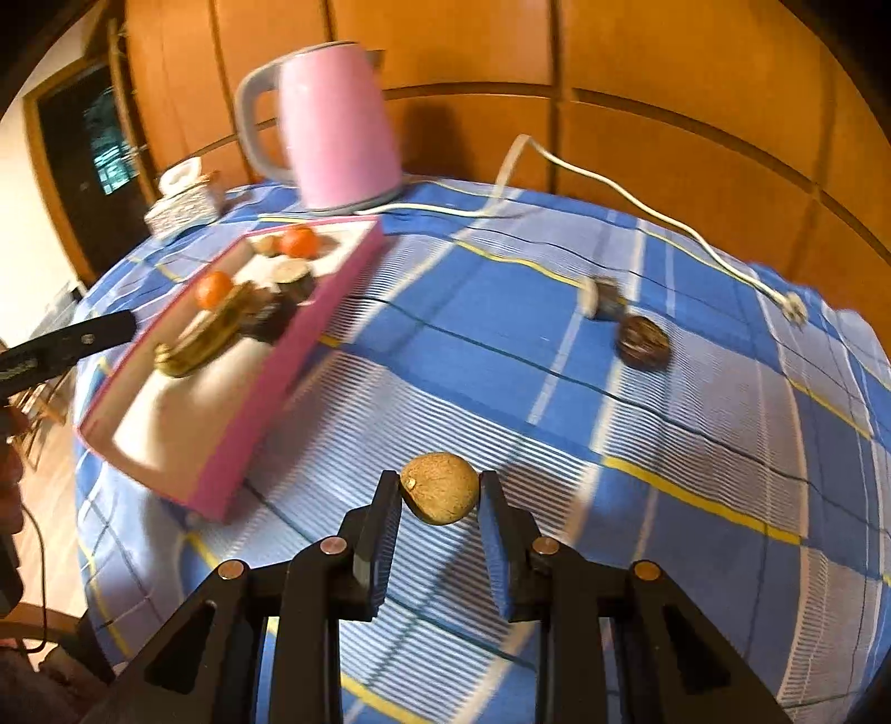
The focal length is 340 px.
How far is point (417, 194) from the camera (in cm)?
40.2
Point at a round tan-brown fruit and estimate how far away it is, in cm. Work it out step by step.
Location: (440, 486)
Edges: (435, 452), (444, 524)
Size in pixels = sqrt((444 - 435)^2 + (524 - 452)^2) = 73 px
Real size ≈ 2.4 cm
Depth = focal length * real size / size in pixels = 340 * 2.4 / 73 = 11.2 cm
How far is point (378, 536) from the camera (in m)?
0.08
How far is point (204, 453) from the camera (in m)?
0.17
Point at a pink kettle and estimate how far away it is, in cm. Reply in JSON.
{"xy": [335, 131], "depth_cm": 30.2}
